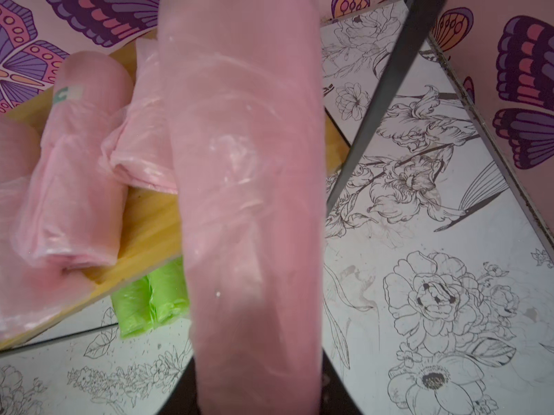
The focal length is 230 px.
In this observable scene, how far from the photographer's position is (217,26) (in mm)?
61

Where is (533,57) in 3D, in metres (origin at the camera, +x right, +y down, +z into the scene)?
(0.310, -0.171, 0.310)

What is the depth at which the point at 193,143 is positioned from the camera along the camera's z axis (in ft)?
0.199

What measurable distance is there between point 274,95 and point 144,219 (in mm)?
142

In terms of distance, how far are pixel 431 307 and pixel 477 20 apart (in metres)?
0.387

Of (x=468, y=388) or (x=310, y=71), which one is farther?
(x=468, y=388)

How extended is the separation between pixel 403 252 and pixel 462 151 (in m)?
0.158

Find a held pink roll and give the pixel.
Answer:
[247,216]

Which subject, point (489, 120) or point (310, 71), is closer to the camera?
point (310, 71)

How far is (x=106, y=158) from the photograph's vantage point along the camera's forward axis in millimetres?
126

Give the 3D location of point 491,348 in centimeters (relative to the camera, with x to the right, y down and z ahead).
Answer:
(23.6, 14.5, 28.2)

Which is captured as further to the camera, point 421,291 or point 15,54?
point 15,54

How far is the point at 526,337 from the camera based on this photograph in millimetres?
283

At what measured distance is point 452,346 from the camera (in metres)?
0.285

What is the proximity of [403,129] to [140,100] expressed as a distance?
351mm

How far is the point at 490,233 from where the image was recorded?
313mm

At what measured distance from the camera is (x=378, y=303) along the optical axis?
0.301 meters

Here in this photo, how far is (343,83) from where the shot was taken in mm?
386
